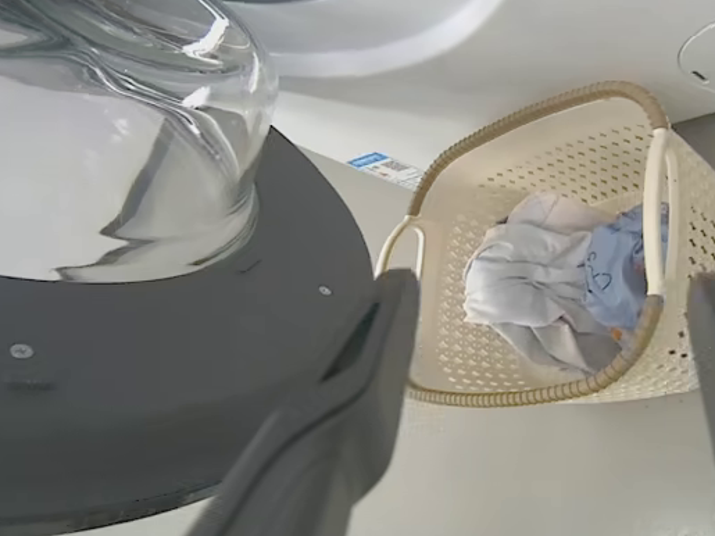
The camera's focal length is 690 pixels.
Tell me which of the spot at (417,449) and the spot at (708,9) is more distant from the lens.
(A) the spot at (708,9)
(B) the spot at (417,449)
(B)
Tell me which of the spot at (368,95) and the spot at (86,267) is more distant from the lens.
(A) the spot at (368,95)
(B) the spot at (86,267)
(A)
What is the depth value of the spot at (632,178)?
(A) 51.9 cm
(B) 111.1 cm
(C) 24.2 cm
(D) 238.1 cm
(A)
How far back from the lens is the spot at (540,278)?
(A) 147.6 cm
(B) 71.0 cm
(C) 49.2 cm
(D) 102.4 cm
(C)
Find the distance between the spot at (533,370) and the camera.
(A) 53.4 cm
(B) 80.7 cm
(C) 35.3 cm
(A)
